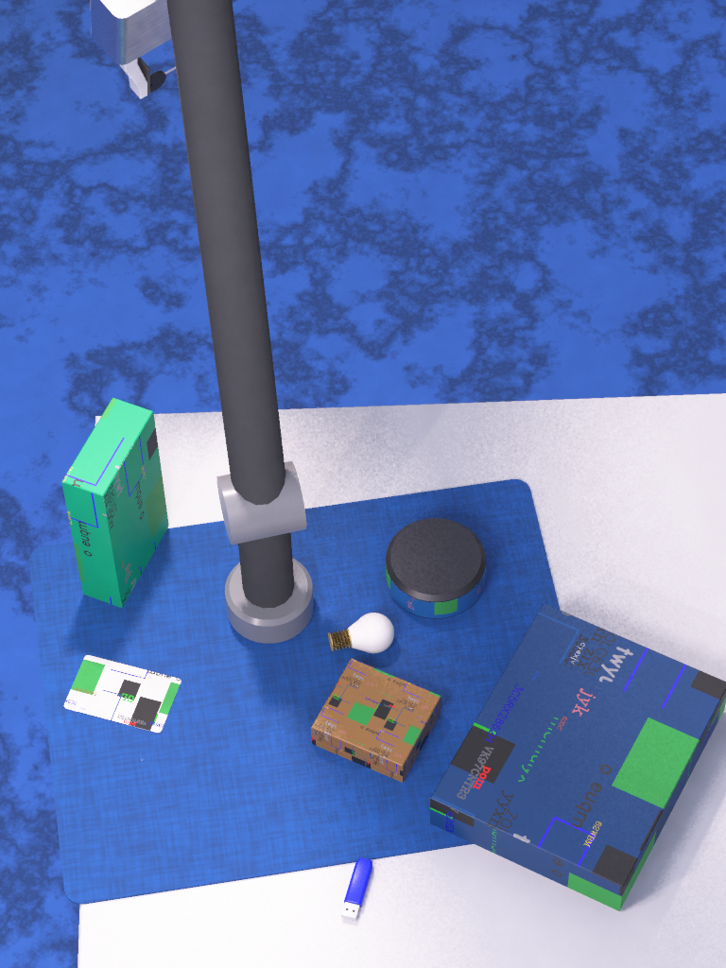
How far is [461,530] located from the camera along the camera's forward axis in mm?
2209

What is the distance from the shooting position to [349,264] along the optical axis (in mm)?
3658

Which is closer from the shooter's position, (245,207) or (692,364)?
(245,207)

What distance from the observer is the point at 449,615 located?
7.196 feet

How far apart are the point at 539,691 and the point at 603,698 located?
52 millimetres

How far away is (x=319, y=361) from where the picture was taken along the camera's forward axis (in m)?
3.559

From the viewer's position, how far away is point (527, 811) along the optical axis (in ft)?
6.704

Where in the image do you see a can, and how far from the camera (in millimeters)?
(435, 568), 2187 millimeters

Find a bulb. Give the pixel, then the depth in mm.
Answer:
(365, 634), 2157 mm

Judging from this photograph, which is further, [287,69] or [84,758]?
[287,69]

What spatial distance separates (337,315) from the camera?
11.827 feet

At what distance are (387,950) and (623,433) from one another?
1.778ft

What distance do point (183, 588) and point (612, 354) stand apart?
1451 mm

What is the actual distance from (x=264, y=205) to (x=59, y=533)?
0.620 metres

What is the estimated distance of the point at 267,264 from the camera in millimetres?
3660

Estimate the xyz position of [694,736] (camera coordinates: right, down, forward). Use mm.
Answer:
(265, 203, 2080)

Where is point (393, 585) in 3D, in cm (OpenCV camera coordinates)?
(2.6, 8.6, 218.8)

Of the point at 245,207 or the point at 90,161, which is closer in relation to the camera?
the point at 245,207

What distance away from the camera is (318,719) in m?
2.111
